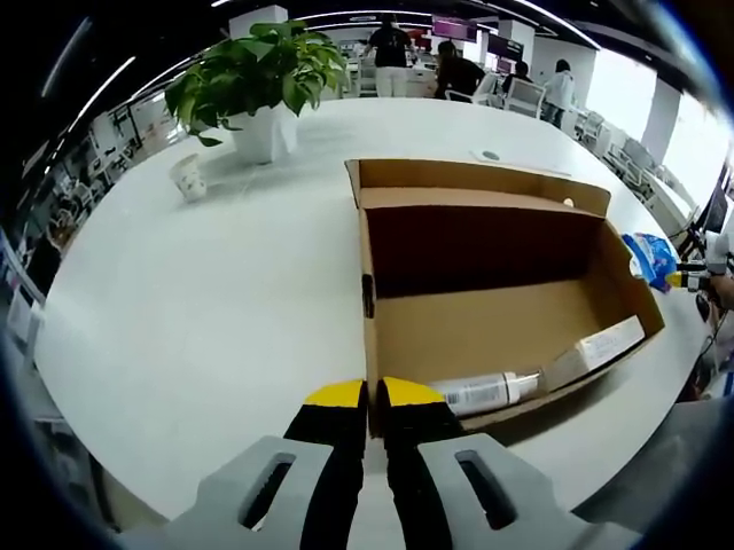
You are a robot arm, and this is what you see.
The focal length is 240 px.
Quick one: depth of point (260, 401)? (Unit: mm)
170 millimeters
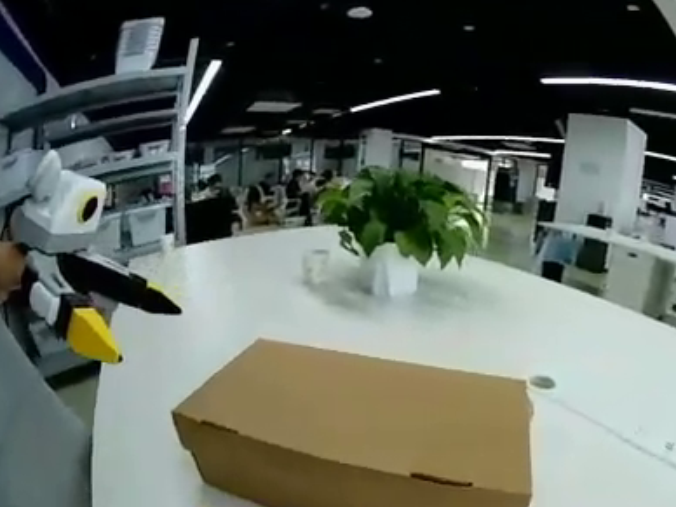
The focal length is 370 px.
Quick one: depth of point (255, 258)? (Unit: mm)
1315 millimeters
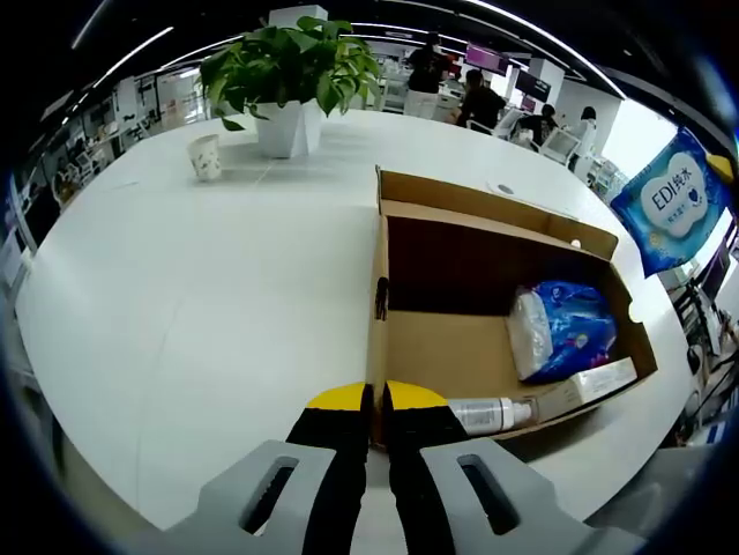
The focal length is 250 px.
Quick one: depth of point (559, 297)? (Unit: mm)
192 millimeters
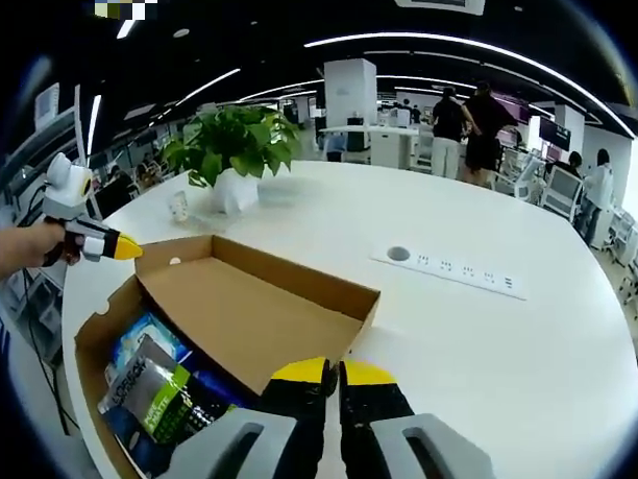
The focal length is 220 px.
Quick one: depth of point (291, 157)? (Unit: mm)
519 millimeters
